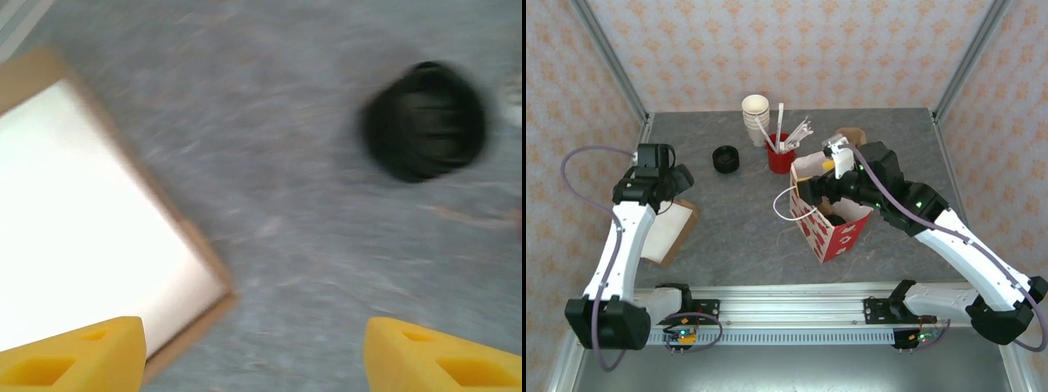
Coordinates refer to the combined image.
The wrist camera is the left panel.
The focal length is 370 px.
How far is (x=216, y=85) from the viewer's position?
314 mm

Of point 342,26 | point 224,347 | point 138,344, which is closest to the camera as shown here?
point 138,344

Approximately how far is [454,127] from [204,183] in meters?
0.210

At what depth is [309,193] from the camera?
317 mm

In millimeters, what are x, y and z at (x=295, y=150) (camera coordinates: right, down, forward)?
(30, -39, 321)

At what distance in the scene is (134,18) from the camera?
1.011 ft

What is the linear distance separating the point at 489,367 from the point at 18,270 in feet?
0.897

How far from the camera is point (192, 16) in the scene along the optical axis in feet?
1.049

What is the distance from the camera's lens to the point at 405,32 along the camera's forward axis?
1.206ft

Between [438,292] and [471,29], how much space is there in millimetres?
269

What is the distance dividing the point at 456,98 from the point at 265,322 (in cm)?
23.9

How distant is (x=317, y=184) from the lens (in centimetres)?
32.0

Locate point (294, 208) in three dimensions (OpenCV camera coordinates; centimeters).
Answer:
(2.8, 1.1, 31.2)

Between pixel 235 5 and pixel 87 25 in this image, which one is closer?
pixel 87 25

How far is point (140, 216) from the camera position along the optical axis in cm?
27.0

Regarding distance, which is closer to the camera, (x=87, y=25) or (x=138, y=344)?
(x=138, y=344)

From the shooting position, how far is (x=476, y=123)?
11.94 inches

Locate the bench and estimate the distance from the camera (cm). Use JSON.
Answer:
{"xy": [311, 206], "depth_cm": 31.5}
